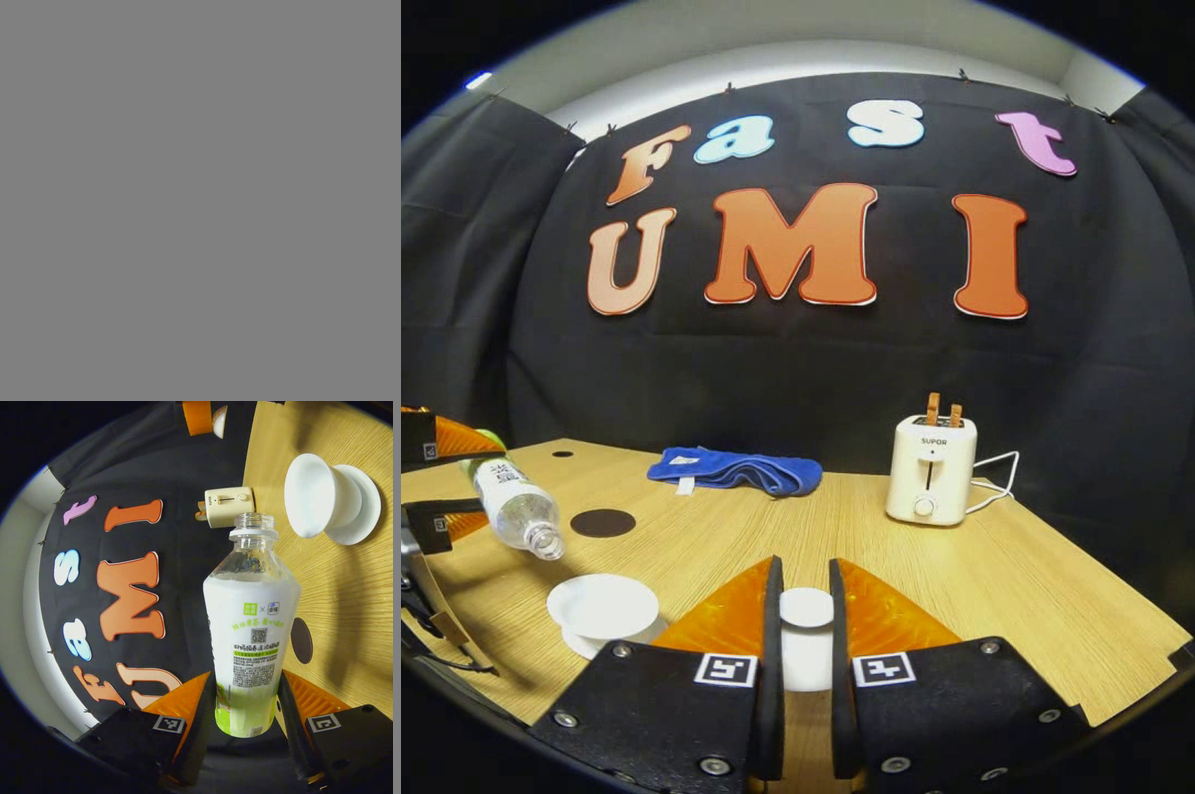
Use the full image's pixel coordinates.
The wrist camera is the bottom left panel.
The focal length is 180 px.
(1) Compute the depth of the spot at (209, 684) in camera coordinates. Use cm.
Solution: About 11.5 cm.
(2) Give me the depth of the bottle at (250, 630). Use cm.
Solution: About 8.1 cm.
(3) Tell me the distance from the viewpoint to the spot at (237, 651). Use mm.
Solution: About 87 mm.
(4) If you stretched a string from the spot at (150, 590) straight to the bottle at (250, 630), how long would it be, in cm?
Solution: About 63.8 cm.
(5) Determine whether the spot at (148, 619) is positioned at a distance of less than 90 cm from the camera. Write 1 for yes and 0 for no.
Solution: 1
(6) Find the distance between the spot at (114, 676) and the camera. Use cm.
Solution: About 72.8 cm.
